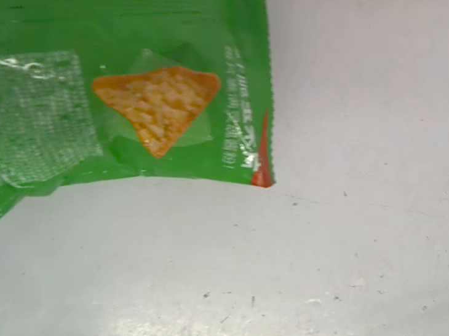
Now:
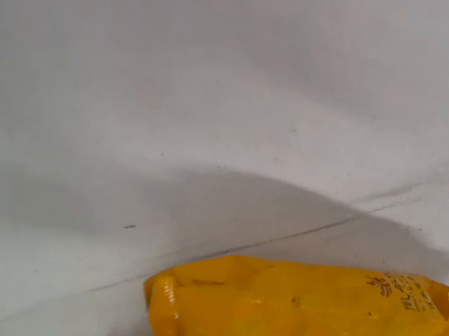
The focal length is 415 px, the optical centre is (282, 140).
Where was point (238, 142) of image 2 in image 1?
out of view
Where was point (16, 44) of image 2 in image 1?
out of view
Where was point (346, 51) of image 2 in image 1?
out of view
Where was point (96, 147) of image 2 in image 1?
out of view
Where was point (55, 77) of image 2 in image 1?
out of view
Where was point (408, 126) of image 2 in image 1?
out of view
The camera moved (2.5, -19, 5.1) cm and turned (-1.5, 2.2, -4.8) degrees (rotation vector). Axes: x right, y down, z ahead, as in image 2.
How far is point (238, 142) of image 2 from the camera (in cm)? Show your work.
Same point in image 1: out of view, so can't triangulate
Depth ≈ 12.8 cm
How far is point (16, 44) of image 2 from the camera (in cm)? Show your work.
Same point in image 1: out of view, so can't triangulate
Depth ≈ 10.6 cm
